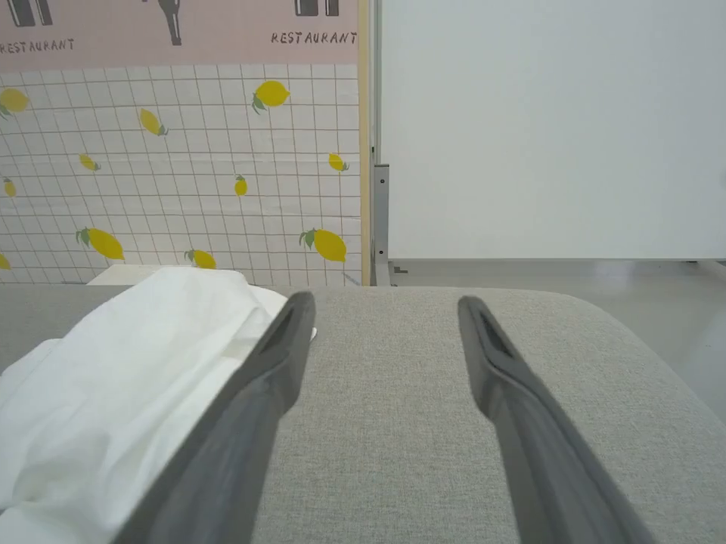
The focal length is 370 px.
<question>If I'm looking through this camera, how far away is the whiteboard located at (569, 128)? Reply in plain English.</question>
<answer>Somewhere near 991 mm.</answer>
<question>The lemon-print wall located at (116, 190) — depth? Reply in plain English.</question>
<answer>Estimated at 921 mm.</answer>
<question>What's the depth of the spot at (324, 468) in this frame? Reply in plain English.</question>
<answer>About 243 mm.</answer>
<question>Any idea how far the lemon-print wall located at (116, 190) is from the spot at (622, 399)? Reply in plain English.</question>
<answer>Around 1074 mm.</answer>
